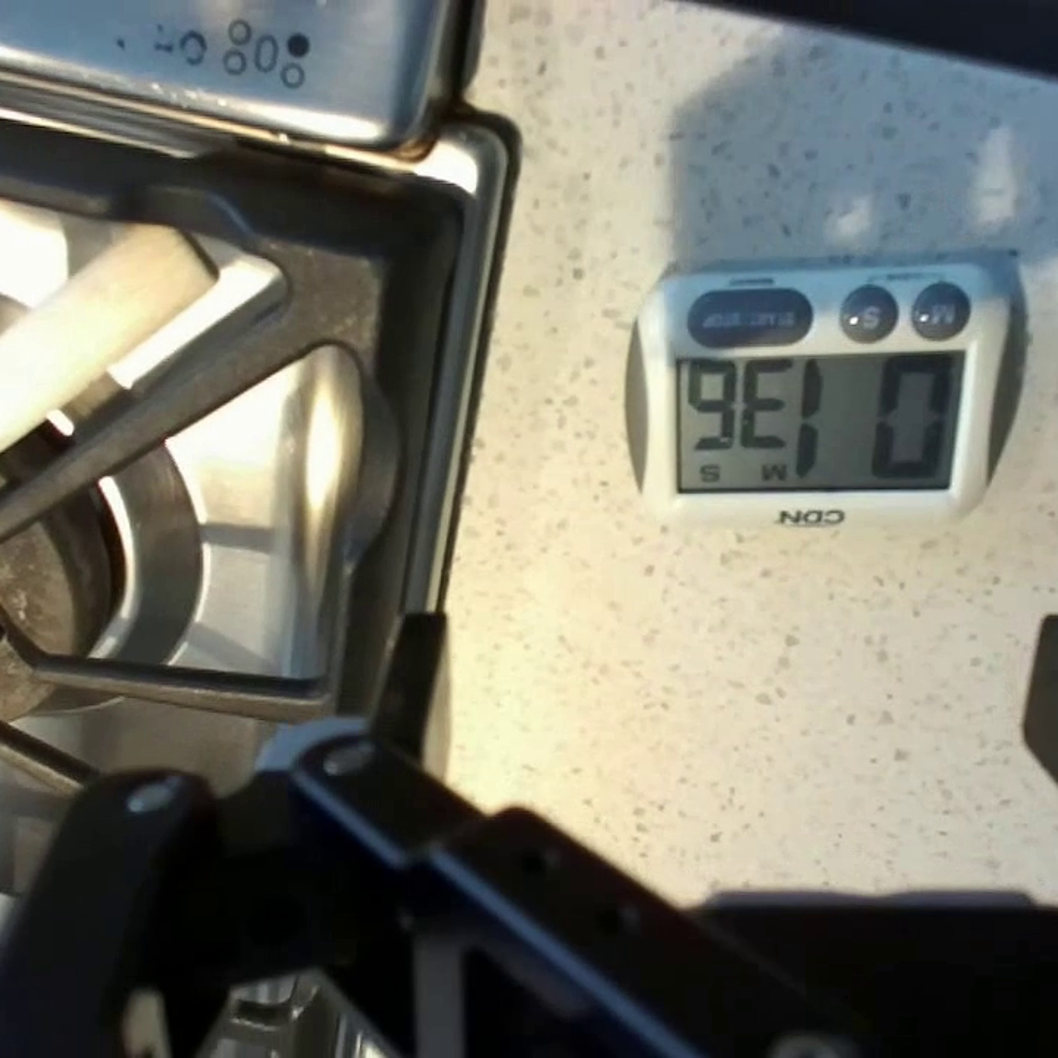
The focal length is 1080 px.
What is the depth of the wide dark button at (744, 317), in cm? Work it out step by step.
Real span: about 2.7 cm
Endpoints: (686, 320), (812, 315)
Apparent span = sqrt((812 - 686)^2 + (320 - 315)^2) = 126 px
Distance = focal length * real span / apparent span = 1080 * 2.7 / 126 = 23.1 cm
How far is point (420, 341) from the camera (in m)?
0.23
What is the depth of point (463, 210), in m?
0.23
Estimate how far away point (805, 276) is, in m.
0.23
